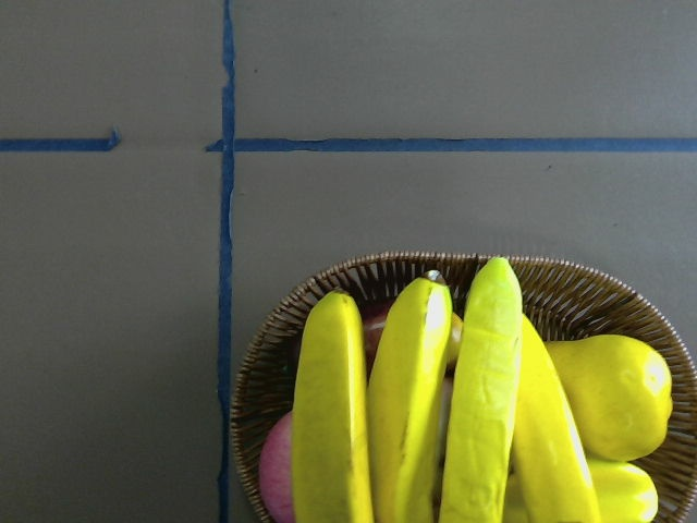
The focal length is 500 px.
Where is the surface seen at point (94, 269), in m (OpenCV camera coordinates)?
(-0.199, 0.008, 0.392)

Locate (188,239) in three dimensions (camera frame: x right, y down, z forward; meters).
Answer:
(-0.124, -0.016, 0.388)

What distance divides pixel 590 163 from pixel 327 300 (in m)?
0.227

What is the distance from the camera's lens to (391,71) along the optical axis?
383mm

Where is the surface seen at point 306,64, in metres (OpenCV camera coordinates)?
(-0.033, -0.149, 0.386)

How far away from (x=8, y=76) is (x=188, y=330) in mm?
247

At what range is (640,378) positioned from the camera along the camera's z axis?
0.299 meters

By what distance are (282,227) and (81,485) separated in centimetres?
25.5

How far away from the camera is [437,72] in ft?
1.251

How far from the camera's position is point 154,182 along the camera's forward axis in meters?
0.390

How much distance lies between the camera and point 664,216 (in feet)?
1.225

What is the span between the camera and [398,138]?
1.254 ft

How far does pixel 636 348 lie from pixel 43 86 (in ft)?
1.537

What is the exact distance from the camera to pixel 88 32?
393mm

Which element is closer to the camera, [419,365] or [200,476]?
[419,365]

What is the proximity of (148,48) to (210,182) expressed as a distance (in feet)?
0.380

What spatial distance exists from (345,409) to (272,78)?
9.97 inches

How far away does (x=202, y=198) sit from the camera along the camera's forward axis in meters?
0.388

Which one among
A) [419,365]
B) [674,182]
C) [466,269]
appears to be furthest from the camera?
[674,182]

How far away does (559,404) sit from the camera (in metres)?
0.287

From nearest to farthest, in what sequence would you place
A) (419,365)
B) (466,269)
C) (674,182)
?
(419,365) → (466,269) → (674,182)

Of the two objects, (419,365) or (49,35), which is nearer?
(419,365)

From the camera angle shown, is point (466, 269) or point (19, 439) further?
point (19, 439)
